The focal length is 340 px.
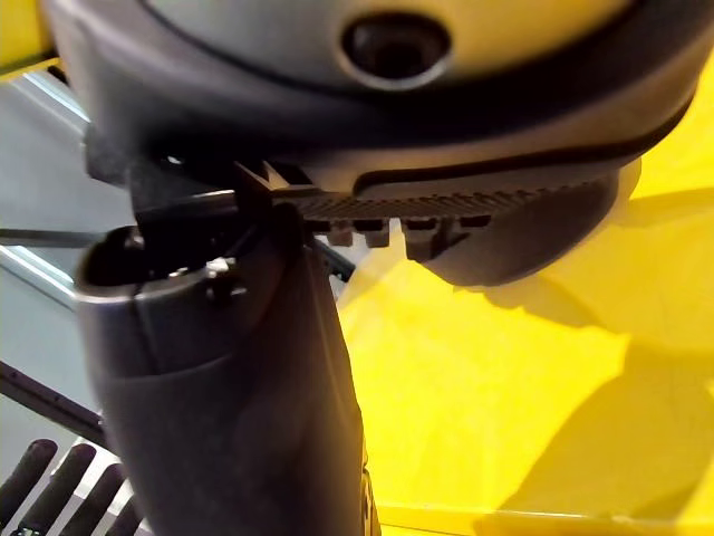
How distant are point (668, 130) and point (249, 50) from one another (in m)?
0.07

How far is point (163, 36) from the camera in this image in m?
0.04

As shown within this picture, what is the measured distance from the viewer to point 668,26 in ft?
0.14

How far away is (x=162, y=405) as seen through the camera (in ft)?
0.16

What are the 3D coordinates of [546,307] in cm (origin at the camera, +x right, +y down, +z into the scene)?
(8.7, 1.6, 16.4)

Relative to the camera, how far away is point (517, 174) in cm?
6.3

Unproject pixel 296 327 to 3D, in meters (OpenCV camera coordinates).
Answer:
(-0.012, 0.009, 0.059)

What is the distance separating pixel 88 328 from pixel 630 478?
0.517ft

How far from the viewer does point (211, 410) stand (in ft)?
0.16

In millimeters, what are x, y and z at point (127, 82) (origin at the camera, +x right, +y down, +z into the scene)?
(-35, -28, 49)

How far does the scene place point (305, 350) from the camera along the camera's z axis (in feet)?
0.20

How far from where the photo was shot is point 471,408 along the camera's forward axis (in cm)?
17.1

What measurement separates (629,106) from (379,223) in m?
0.06

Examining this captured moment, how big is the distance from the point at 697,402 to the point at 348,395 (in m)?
0.12

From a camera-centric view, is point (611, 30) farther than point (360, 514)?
No

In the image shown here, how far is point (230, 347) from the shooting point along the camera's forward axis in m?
0.05

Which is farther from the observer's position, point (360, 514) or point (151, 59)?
point (360, 514)

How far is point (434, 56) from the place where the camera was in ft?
0.15

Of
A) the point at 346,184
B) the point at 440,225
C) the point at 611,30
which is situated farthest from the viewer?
the point at 440,225

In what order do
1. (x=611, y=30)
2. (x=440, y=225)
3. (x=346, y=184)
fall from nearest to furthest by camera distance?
1. (x=611, y=30)
2. (x=346, y=184)
3. (x=440, y=225)

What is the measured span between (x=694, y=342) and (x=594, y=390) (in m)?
0.04

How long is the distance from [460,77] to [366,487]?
94mm

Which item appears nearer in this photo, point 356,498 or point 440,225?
point 356,498
